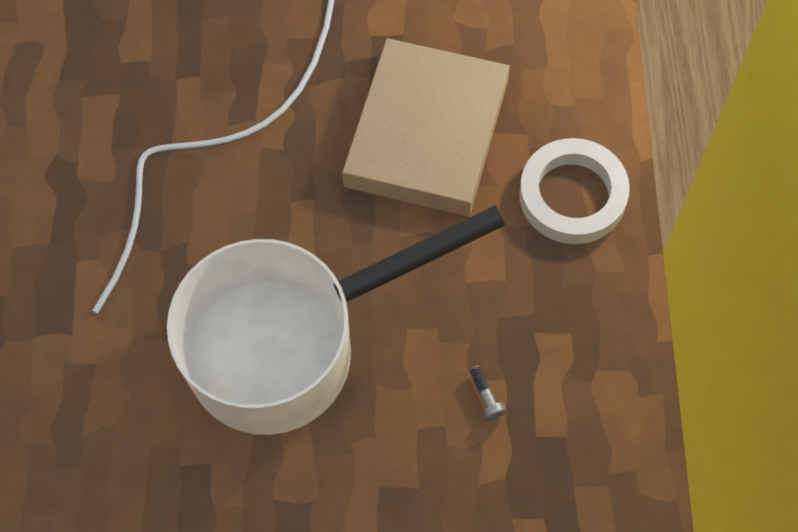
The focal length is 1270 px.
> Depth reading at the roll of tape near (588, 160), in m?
around 1.34 meters
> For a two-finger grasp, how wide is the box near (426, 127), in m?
around 0.14 meters
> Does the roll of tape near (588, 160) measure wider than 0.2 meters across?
no
